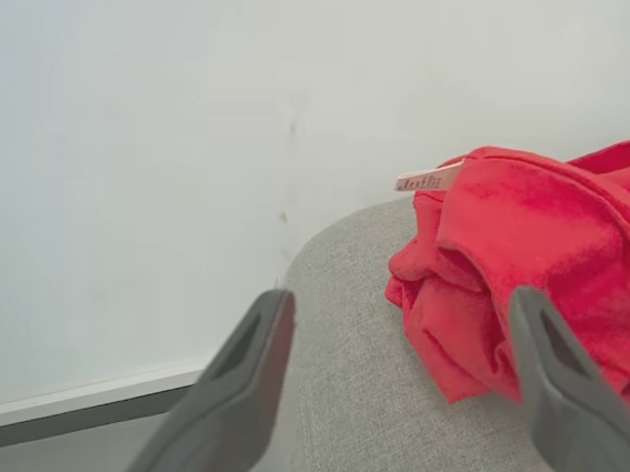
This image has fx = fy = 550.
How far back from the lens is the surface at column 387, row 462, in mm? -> The depth is 239 mm.
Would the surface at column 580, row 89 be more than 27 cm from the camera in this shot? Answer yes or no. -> Yes.
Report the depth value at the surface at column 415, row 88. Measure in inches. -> Its depth is about 20.2 in.
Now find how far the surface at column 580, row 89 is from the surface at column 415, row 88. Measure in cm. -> I get 16.3 cm.
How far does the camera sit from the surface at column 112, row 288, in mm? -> The depth is 641 mm.
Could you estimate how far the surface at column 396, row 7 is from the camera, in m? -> I'd say 0.477 m.
